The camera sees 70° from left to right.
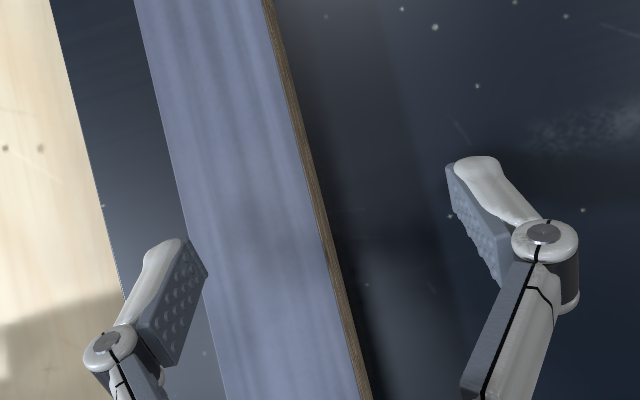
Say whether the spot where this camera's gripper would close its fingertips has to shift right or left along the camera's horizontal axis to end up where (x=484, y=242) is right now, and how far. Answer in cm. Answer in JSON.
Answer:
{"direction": "right", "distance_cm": 3.7}

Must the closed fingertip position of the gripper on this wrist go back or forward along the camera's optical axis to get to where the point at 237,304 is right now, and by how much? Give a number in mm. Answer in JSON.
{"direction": "forward", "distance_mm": 43}

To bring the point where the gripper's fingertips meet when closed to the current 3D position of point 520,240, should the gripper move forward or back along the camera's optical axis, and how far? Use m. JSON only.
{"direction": "back", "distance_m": 0.038}

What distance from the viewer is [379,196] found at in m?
0.195

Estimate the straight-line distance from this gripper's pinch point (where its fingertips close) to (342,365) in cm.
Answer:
6.3

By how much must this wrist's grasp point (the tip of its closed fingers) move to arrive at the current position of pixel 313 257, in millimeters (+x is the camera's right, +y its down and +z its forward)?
(-2, 11, 39)

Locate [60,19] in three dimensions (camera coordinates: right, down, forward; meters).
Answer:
(-0.124, -0.086, 0.220)

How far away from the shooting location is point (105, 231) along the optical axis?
0.765 ft

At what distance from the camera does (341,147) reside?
0.650 feet

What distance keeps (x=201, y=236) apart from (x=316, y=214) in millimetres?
45

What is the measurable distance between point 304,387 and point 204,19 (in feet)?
0.471

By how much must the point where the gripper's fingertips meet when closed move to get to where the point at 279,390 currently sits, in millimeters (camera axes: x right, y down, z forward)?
(-15, 60, 40)

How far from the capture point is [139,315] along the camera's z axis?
11.0 centimetres

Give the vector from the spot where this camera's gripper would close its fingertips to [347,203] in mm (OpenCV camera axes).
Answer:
(12, -8, 68)

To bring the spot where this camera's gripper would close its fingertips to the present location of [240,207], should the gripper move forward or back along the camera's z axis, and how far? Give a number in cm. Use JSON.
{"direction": "forward", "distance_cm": 4.4}

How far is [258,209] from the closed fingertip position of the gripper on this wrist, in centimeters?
4.9

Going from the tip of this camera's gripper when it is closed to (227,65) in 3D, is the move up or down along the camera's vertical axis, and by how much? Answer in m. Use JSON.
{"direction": "up", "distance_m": 0.061}

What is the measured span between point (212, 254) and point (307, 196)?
4.3 centimetres

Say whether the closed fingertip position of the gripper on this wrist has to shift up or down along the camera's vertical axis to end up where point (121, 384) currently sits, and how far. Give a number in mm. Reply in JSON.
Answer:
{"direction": "down", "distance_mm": 27}

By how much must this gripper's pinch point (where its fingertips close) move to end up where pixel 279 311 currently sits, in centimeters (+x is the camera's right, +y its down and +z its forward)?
(-1.5, 3.1, 4.1)
